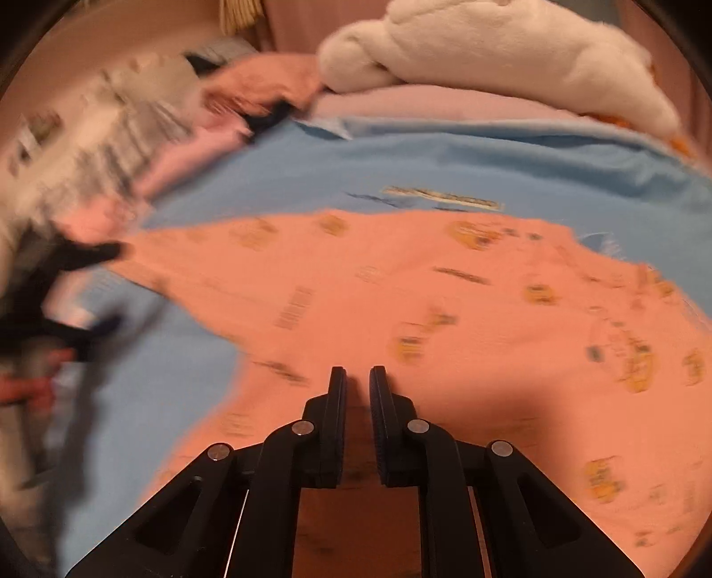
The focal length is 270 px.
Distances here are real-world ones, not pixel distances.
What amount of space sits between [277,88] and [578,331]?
59.3 centimetres

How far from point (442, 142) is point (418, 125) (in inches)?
2.18

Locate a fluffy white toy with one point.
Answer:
[489,49]

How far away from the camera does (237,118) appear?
436mm

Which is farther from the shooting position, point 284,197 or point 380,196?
point 284,197

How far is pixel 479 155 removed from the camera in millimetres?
247

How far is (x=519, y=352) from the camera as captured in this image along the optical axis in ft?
0.414

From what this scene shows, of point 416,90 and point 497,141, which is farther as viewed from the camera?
point 416,90

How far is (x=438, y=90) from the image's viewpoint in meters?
0.306

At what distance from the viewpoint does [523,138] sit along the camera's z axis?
0.728 ft

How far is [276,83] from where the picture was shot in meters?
0.396

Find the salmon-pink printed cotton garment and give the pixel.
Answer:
[400, 303]

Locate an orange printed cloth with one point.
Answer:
[444, 311]

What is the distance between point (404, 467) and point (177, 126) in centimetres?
105.2

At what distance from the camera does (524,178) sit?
226 mm

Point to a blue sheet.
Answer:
(444, 165)

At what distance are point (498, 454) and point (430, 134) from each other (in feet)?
1.113

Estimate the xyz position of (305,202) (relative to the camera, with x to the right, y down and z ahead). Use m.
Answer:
(-0.065, -0.132, 0.331)

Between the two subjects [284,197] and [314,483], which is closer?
[314,483]

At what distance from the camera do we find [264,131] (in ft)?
1.476

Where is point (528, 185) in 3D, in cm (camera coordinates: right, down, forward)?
(17.7, -12.3, 22.0)
